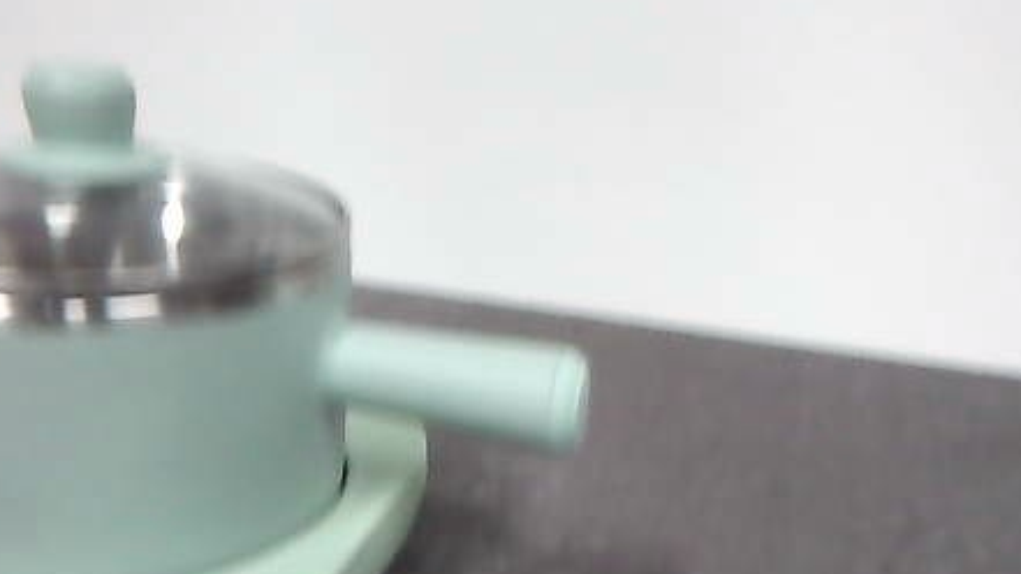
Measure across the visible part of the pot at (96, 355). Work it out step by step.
Actual span ~ 15.1 cm
Edge pixels: (90, 65), (254, 549)
Span in pixels = sqrt((254 - 90)**2 + (549 - 65)**2) = 511 px
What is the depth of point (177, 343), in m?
0.279
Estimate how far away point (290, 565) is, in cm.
32.1
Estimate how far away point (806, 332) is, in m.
0.725
